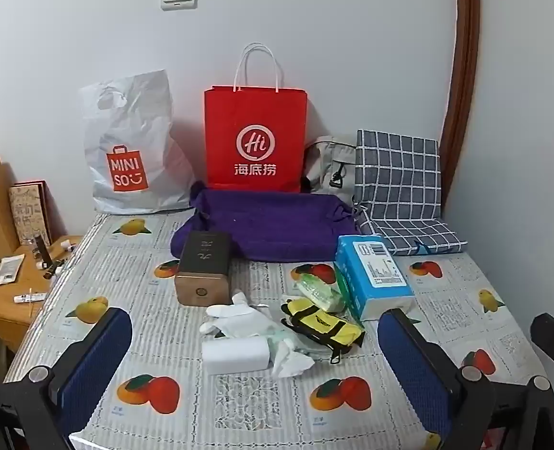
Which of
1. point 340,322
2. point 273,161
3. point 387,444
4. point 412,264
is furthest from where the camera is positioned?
point 273,161

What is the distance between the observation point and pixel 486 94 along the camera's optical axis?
0.625m

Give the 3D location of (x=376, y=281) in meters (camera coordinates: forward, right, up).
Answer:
(0.438, 0.156, -0.087)

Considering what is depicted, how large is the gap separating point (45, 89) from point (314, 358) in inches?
36.34

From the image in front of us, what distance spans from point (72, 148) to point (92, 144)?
9.68 inches

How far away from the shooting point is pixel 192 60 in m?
0.625

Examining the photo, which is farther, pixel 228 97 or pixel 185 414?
pixel 228 97

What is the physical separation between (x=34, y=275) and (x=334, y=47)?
104.5 cm

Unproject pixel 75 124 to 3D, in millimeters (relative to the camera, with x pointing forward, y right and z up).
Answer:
(651, -560, 286)

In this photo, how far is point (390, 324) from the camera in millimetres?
103

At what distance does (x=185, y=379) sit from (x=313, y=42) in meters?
0.758

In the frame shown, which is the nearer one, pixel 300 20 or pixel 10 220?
pixel 300 20

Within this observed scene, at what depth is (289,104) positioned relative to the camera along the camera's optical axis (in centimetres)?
61.0

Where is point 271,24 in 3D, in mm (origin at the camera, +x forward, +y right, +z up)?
(603, -4, 490)

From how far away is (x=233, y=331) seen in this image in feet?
1.216

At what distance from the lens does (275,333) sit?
0.379 m

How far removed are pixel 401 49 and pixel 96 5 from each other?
825mm

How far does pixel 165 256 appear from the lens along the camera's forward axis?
530mm

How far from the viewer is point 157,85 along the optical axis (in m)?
0.488

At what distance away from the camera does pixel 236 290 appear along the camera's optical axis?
0.467 metres

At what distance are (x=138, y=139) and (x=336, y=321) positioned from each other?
48.9cm

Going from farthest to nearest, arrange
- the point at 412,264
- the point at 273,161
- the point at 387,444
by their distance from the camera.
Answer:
the point at 273,161 > the point at 412,264 > the point at 387,444
